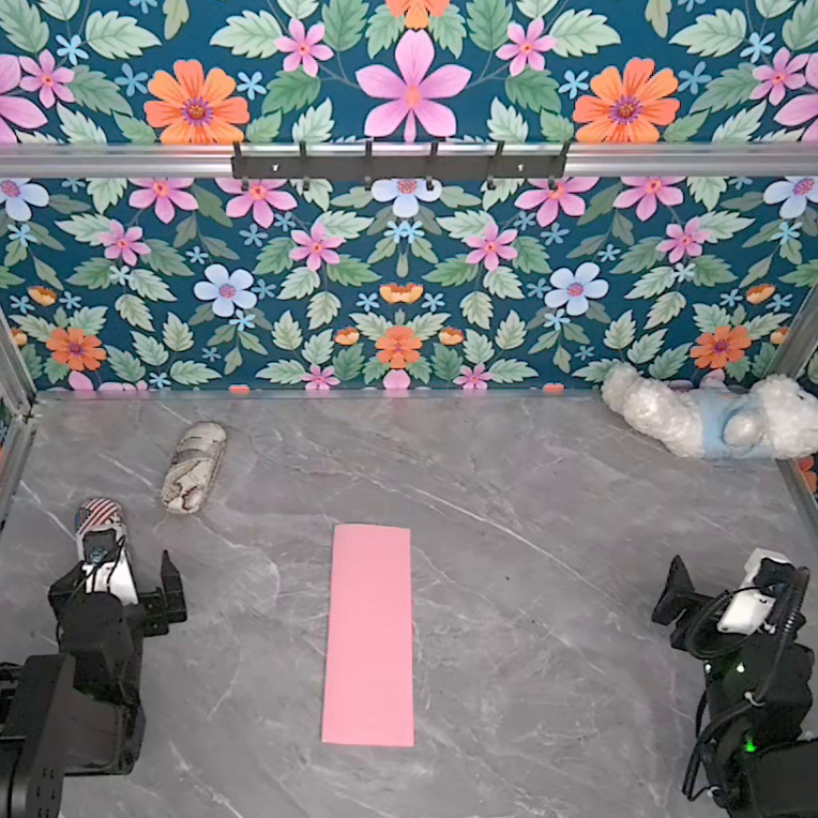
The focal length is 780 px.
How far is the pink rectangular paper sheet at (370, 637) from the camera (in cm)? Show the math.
Edges: (327, 637), (413, 637)
True size ≈ 10.8 cm
Size in pixels = 413 - 327 = 86 px
Depth = focal length * true size / size in pixels = 780 * 10.8 / 86 = 98.0 cm
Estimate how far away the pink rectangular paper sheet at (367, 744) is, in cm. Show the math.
Edges: (320, 742), (414, 747)
True size ≈ 10.8 cm
Size in pixels = sqrt((414 - 320)^2 + (747 - 742)^2) = 94 px
Depth = focal length * true size / size in pixels = 780 * 10.8 / 94 = 89.6 cm
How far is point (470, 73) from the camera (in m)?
0.89
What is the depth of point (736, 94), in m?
0.91
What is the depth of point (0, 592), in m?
1.01
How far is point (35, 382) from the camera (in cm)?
124.8
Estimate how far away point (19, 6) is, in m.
0.82
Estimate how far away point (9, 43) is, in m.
0.85
